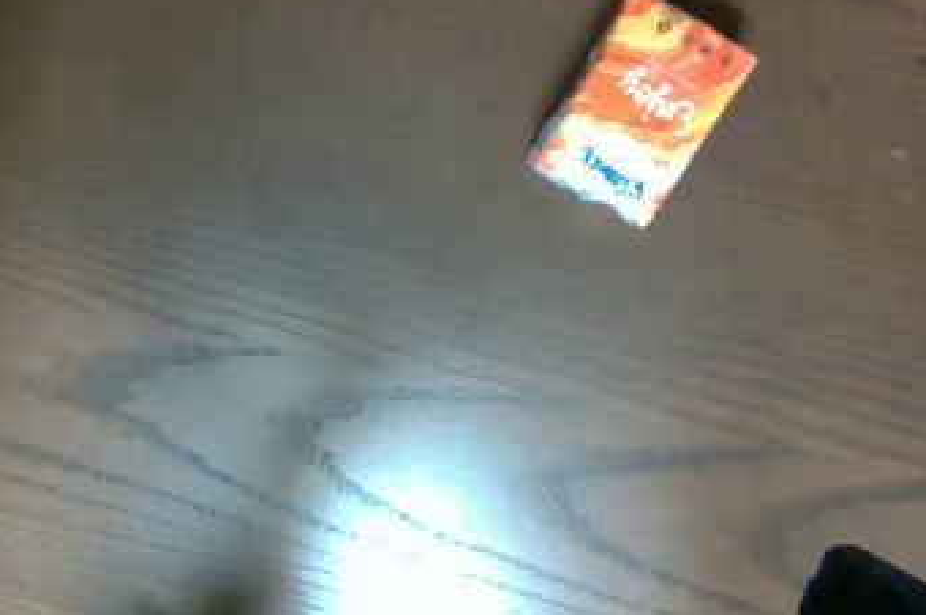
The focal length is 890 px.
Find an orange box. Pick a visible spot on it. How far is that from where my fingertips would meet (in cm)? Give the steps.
Where the fingertips would meet: at (365, 595), depth ≈ 9.5 cm
Orange box: at (668, 72), depth ≈ 31.4 cm
Ahead = object depth - fingertip depth = 31.4 - 9.5 = 21.9 cm
Right of the fingertips ≈ 10.6 cm
Down from the fingertips ≈ -10.9 cm
Distance = √(ahead² + right² + down²) = √(21.9² + 10.6² + (-10.9)²) = 26.7 cm
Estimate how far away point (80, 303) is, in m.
0.389
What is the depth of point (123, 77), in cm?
36.8
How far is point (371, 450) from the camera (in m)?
0.389
